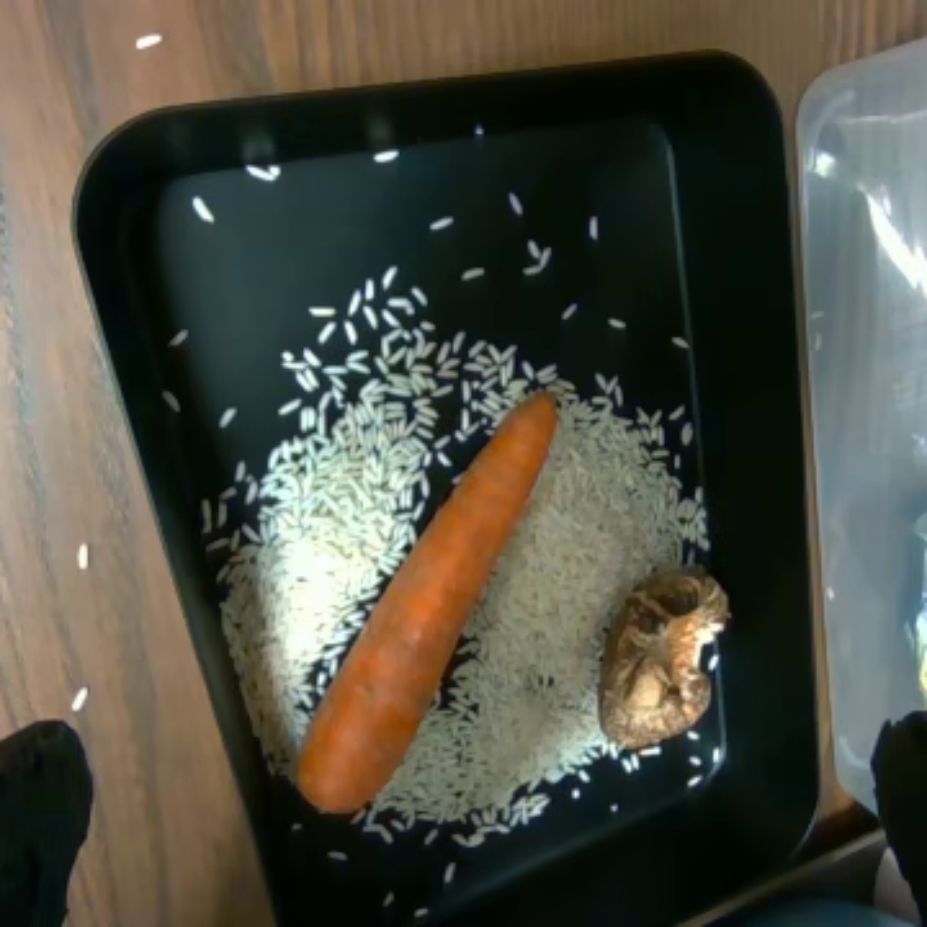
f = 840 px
### Measure the width of the carrot from the image. Roughly is fine.
0.02 m.

### how long is the carrot actually, not in the image
Roughly is fine.
0.13 m.

### What's the range from the camera to the black tray? Roughly is fine.
0.26 m.

### Tell me the distance between the black tray @ (x=637, y=142) and the carrot @ (x=366, y=719). Roughly is fine.
0.19 m.

